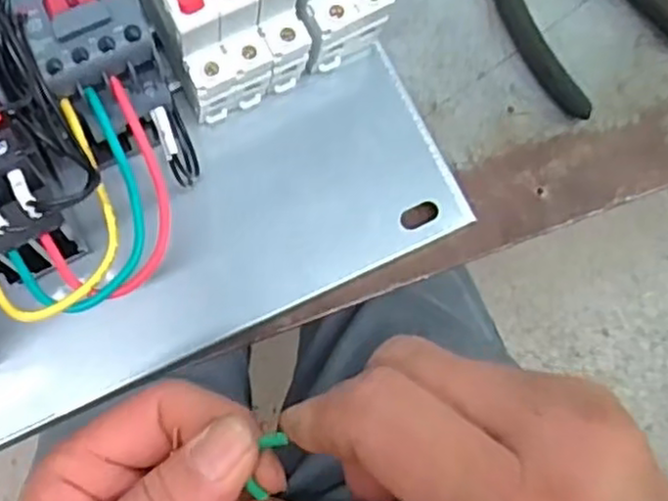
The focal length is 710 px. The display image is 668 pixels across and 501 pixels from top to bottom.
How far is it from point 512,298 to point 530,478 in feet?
2.94

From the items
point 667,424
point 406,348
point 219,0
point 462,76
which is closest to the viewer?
point 406,348

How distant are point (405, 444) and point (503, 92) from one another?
264 millimetres

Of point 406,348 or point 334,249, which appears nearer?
point 406,348

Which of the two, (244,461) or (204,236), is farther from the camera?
(204,236)

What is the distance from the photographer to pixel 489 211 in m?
0.38

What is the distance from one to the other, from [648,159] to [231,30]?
8.78 inches

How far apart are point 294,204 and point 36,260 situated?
0.13m

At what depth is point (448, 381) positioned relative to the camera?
7.41 inches

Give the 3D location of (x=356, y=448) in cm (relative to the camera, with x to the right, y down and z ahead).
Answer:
(0.5, 5.0, 17.7)

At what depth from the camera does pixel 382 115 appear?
369 millimetres

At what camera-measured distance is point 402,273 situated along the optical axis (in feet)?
1.21

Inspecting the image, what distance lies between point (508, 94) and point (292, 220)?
0.437 feet

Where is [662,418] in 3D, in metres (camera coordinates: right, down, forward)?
(0.436, 0.231, 1.025)

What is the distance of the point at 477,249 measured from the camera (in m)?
0.37

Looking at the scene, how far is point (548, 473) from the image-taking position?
16.4cm

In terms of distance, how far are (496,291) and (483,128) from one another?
26.76 inches

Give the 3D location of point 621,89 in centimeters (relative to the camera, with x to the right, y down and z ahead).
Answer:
(14.5, -8.2, 40.2)

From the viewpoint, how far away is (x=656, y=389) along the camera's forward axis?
40.12 inches

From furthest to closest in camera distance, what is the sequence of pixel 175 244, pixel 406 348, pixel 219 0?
pixel 175 244, pixel 219 0, pixel 406 348

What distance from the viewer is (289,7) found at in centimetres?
32.0

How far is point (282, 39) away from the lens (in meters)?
0.32

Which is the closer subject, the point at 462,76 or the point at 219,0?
the point at 219,0
